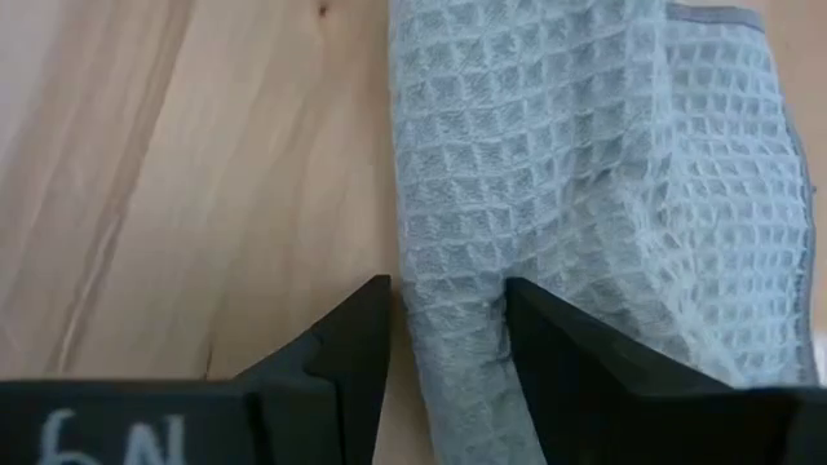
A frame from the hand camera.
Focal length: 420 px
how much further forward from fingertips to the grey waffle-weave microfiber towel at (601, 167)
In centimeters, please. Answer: 2.1 centimeters.
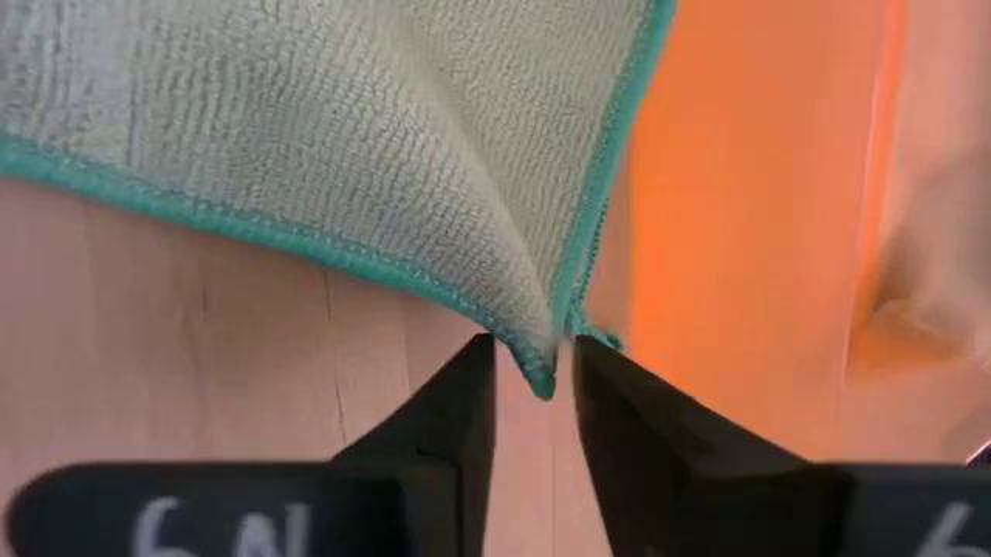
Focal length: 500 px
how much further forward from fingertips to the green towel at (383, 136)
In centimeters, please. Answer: 1.9 centimeters.
